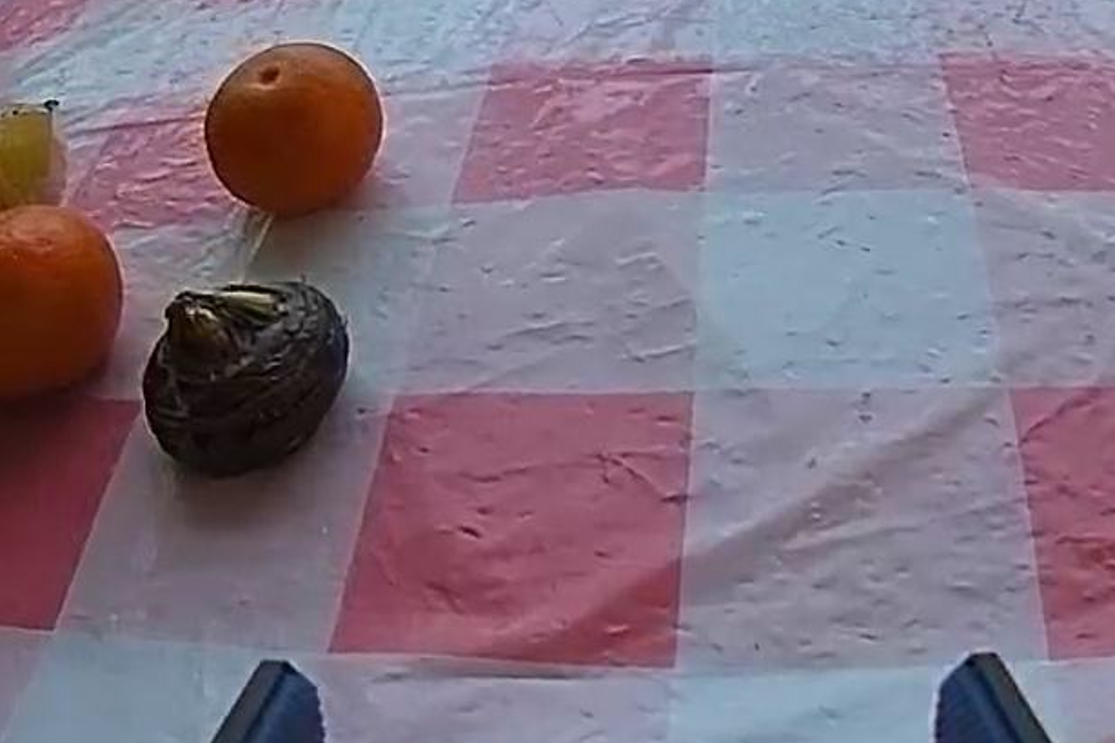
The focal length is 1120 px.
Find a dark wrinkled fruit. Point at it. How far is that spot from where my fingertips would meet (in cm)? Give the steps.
Where the fingertips would meet: pixel (642, 709), depth ≈ 12.9 cm
Dark wrinkled fruit: pixel (249, 364), depth ≈ 19.0 cm
Forward = object depth − fingertip depth = 19.0 − 12.9 = 6.1 cm
Right of the fingertips ≈ -6.9 cm
Down from the fingertips ≈ -4.3 cm
Distance = √(forward² + right² + down²) = √(6.1² + (-6.9)² + (-4.3)²) = 10.2 cm
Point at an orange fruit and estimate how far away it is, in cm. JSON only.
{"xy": [298, 118], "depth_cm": 23.0}
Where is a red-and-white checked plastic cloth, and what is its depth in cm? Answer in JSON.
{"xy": [1055, 20], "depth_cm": 27.2}
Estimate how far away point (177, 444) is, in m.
0.193
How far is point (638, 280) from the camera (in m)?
0.221
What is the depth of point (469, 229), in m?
0.239
